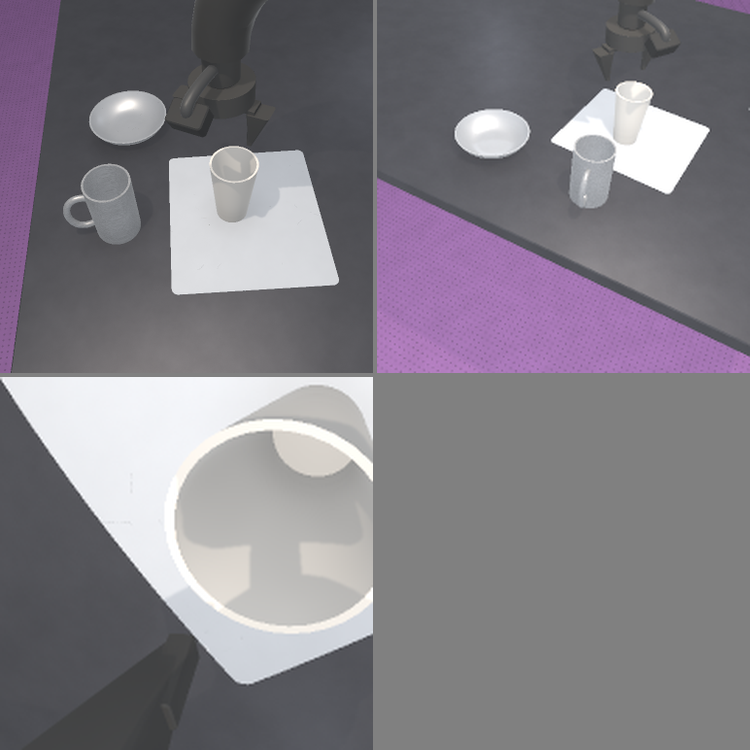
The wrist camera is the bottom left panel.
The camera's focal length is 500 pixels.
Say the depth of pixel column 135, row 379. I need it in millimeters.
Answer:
248 mm.
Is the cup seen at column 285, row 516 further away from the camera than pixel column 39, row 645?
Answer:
No.
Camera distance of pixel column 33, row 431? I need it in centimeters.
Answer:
28.6 cm.
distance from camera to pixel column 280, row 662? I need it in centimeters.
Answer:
31.1 cm.
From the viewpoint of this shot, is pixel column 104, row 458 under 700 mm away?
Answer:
Yes.
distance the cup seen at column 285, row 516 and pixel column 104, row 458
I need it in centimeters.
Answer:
12.0 cm.
